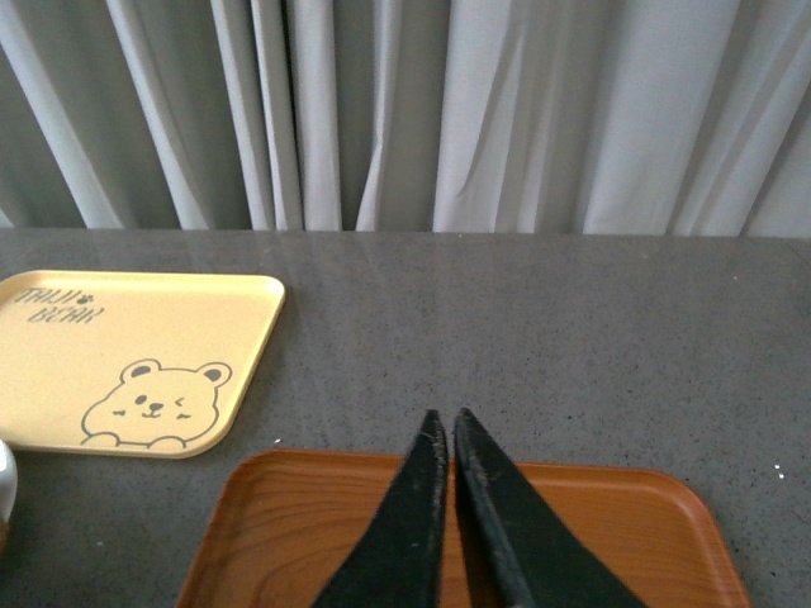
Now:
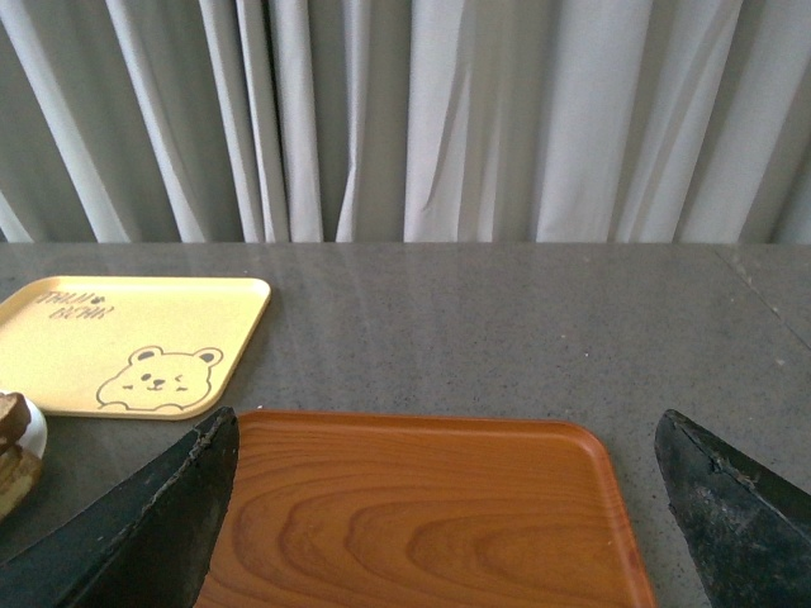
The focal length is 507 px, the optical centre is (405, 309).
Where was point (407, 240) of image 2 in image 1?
[437, 229]
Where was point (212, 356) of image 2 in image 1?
[219, 373]
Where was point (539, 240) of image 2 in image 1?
[587, 231]
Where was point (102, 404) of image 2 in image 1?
[88, 436]
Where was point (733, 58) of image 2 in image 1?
out of view
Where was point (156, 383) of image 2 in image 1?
[153, 408]
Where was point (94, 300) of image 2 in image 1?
[81, 300]
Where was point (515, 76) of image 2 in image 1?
[573, 40]
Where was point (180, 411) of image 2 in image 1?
[182, 446]
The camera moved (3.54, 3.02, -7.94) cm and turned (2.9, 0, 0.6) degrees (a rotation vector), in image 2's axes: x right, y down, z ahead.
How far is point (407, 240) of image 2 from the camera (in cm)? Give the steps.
In image 1: (437, 229)
Lens distortion: small
Without the rotation = (437, 229) rotated by (-2.9, 0, -0.6) degrees = (436, 255)
Disparity in x = 436 - 407 = 29 px
Pixels from centre = 436 - 405 = 31 px
Depth = (focal length * move right - pixels from centre * move ahead) / disparity = (507 * 3.54 - 31 * (-7.94)) / 29 = (1794.78 - (-246.14)) / 29 = 2040.92 / 29 = 70.4 cm
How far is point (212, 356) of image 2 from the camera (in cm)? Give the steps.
In image 1: (219, 373)
Lens distortion: small
Without the rotation = (219, 373) rotated by (-2.9, 0, -0.6) degrees = (218, 401)
Disparity in y = 401 - 356 = 45 px
Pixels from centre = 401 - 309 = 92 px
Depth = (focal length * move down - pixels from centre * move ahead) / disparity = (507 * 3.02 - 92 * (-7.94)) / 45 = (1531.14 - (-730.48)) / 45 = 2261.62 / 45 = 50.3 cm
